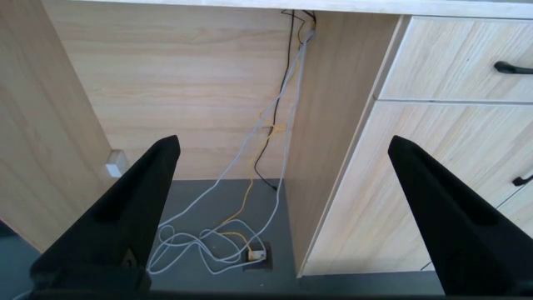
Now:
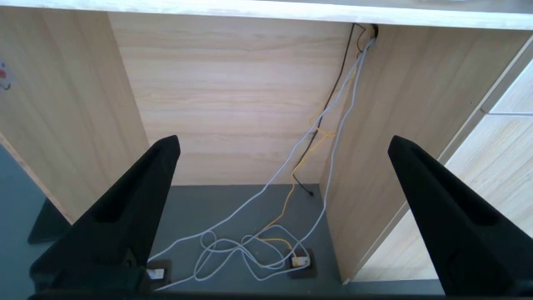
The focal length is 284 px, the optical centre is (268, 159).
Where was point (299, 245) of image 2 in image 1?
[255, 239]
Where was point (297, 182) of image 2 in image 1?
[259, 177]
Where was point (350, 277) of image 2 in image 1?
[300, 270]
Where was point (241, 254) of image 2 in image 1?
[198, 248]
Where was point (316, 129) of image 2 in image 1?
[273, 123]
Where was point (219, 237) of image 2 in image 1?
[177, 232]
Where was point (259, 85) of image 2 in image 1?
[208, 79]
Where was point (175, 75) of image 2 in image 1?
[122, 69]
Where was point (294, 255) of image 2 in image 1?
[249, 249]
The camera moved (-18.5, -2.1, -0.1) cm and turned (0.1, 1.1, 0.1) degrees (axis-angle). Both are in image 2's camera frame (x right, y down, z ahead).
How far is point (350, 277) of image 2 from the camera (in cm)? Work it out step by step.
Same point in image 1: (300, 270)
Lens distortion: small
Without the rotation = (300, 270) rotated by (-0.1, -1.1, -0.1) degrees = (295, 270)
Parallax in x = 295 - 350 = -55 px
Pixels from centre = 295 - 268 = 27 px
Depth = (focal length * move right - pixels from centre * move ahead) / parallax = (284 * (-18.5) - 27 * (-0.1)) / (-55) = (-5254 - (-2.7)) / (-55) = -5251.3 / (-55) = 95.5 cm
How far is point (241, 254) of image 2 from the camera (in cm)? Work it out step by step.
Same point in image 1: (198, 248)
Lens distortion: small
Without the rotation = (198, 248) rotated by (-0.1, -1.1, -0.1) degrees = (192, 249)
Parallax in x = 192 - 241 = -49 px
Pixels from centre = 192 - 268 = -76 px
Depth = (focal length * move right - pixels from centre * move ahead) / parallax = (284 * (-18.5) - (-76) * (-0.1)) / (-49) = (-5254 - 7.6) / (-49) = -5261.6 / (-49) = 107.4 cm
